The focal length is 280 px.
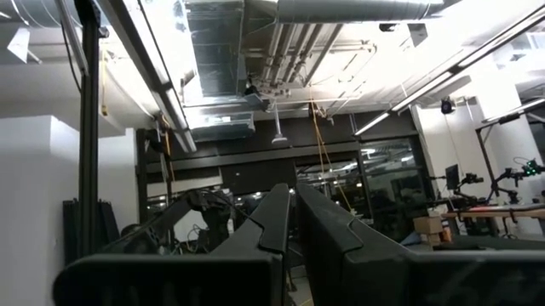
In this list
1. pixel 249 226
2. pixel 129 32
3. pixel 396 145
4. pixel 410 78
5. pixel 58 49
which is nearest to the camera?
pixel 249 226

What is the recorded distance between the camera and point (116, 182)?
366.1cm

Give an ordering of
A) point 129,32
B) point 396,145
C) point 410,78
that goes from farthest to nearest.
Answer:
point 396,145
point 410,78
point 129,32

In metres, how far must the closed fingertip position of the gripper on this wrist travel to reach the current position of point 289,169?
4.976

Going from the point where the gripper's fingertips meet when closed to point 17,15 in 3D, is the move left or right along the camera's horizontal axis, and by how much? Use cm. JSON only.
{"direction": "left", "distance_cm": 175.7}

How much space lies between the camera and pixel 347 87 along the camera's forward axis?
14.131 feet

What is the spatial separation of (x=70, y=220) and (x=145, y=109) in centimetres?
175.6

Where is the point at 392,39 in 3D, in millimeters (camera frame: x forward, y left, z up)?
(3269, -1447, 1333)

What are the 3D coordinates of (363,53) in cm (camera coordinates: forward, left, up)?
(350.0, -117.6, 123.8)

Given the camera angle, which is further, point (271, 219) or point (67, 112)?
point (67, 112)

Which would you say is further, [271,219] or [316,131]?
[316,131]

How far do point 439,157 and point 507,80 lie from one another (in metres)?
1.535

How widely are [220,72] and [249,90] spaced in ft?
2.174

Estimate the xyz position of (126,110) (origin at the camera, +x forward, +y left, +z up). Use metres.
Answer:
(3.859, 2.027, 0.577)

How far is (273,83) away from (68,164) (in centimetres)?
293.6

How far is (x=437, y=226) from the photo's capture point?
490.9 cm

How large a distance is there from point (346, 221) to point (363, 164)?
17.905 ft

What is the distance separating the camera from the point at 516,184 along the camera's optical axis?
328.6 centimetres

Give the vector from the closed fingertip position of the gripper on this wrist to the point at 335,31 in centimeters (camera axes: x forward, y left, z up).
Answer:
(280.8, -68.1, 129.4)

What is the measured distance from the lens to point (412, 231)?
498.6 centimetres

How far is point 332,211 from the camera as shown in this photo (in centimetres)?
7.9

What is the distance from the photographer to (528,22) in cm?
273.1

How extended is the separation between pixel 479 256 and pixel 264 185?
4938mm

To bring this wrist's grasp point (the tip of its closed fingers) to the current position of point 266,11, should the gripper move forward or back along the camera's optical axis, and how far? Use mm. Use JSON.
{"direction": "forward", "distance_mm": 2125}

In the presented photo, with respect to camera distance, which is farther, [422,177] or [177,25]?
[422,177]

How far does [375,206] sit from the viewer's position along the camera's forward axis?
16.528 feet

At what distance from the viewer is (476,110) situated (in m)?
4.787
